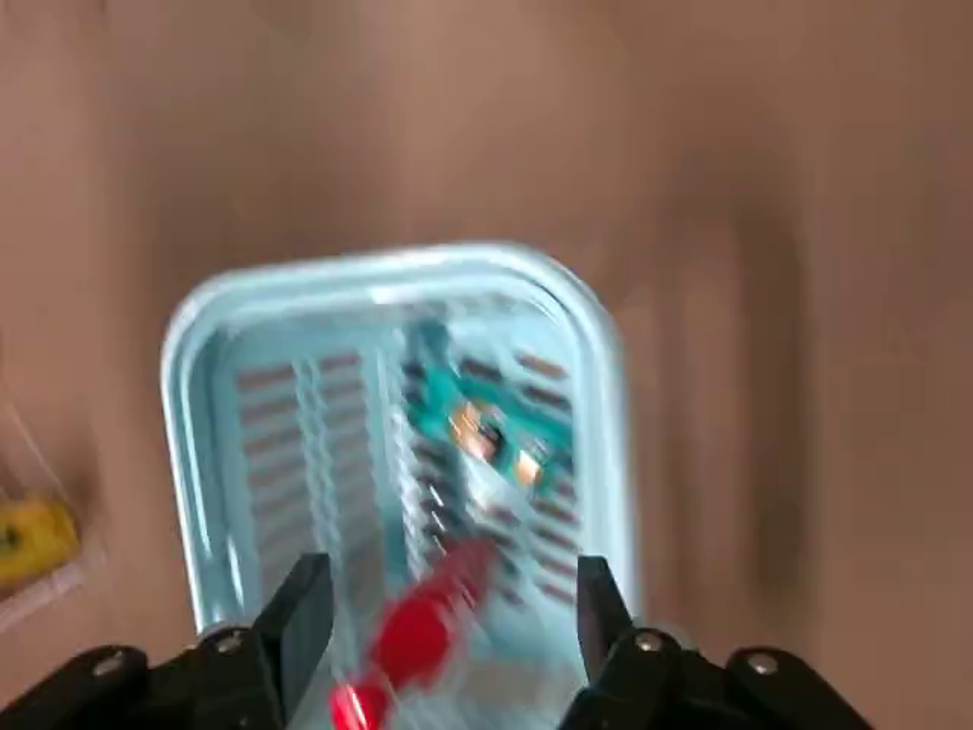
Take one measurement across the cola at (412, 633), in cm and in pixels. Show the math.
Physical span: about 4.5 cm
Opposite edges: (385, 615), (447, 657)
Apparent span = sqrt((447 - 385)^2 + (657 - 615)^2) = 75 px
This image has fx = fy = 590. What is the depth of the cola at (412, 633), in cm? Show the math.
Distance from the camera = focal length * physical span / apparent span = 590 * 4.5 / 75 = 35.4 cm
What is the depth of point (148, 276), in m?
0.527
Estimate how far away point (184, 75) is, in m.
0.490
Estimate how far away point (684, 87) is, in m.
0.379
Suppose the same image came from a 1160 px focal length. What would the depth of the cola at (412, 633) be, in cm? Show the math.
Distance from the camera = focal length * physical span / apparent span = 1160 * 4.5 / 75 = 69.6 cm
